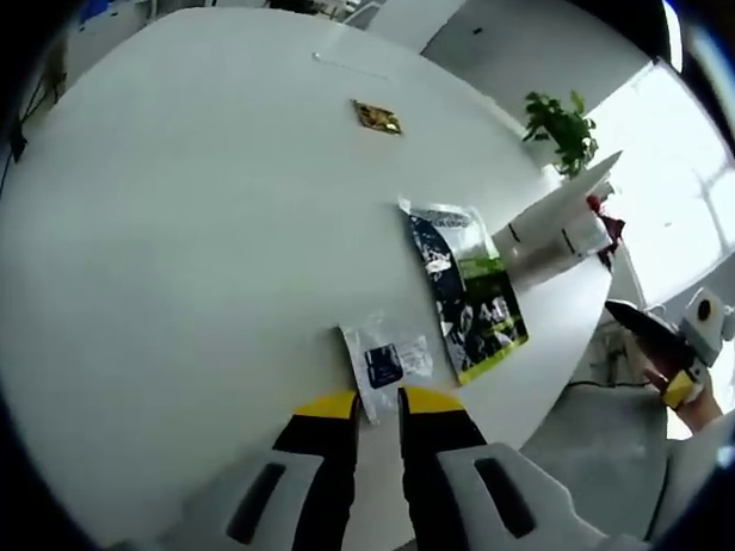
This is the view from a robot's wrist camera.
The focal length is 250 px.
What depth does the camera see the small gold packet near column 376, row 116 at? Answer in a sentence.
The distance from the camera to the small gold packet near column 376, row 116 is 0.267m.
Compare the depth of the spot at column 357, row 107 and the dark green-and-black pouch near column 473, row 297; which is closer to the camera? Answer in a sentence.
Between the spot at column 357, row 107 and the dark green-and-black pouch near column 473, row 297, the lens is nearest to the dark green-and-black pouch near column 473, row 297.
closest to cam between the spot at column 570, row 308 and the spot at column 253, row 433? Answer in a sentence.
Of the spot at column 570, row 308 and the spot at column 253, row 433, the shallower in depth is the spot at column 253, row 433.
Of the spot at column 574, row 342 and the white round table near column 192, row 261, which is a longer way from the camera? Answer in a sentence.
Depth comparison of the spot at column 574, row 342 and the white round table near column 192, row 261: the farther is the spot at column 574, row 342.
From the camera, how far is the spot at column 344, row 169? Answer in a sentence.
Seen from the camera, the spot at column 344, row 169 lies at a depth of 0.199m.
Tell me whether the spot at column 246, row 402 is closer to the camera than the spot at column 494, row 401. True or false?
True
What's the as-the-crow-flies distance from the spot at column 253, row 433 to the small gold packet near column 376, row 116? Answer in a sentence.
Between the spot at column 253, row 433 and the small gold packet near column 376, row 116, the distance is 0.329m.
How far do you reckon the spot at column 574, row 342 is from the dark green-and-black pouch near column 473, row 297? Answer in a sentence.
The straight-line distance between the spot at column 574, row 342 and the dark green-and-black pouch near column 473, row 297 is 0.262m.
